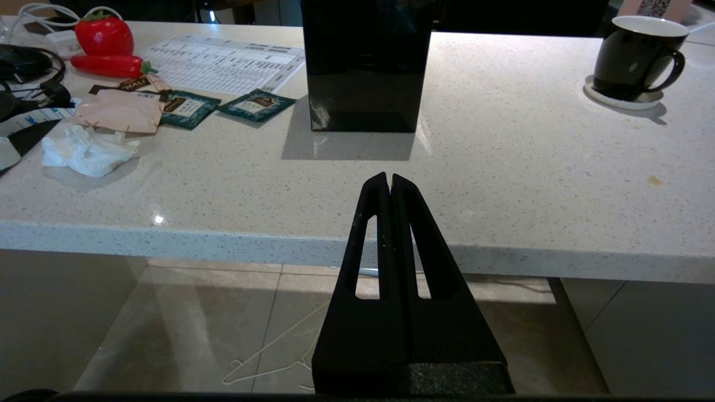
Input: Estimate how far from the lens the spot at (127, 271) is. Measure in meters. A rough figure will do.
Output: 1.24 m
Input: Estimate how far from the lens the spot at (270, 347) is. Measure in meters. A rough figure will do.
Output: 1.14 m
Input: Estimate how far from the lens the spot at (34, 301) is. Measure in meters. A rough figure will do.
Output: 0.92 m
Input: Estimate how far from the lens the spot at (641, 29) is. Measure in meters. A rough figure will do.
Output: 0.50 m
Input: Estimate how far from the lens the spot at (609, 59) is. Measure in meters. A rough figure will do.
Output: 0.53 m
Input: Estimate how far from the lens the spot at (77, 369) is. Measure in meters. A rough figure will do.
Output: 1.06 m
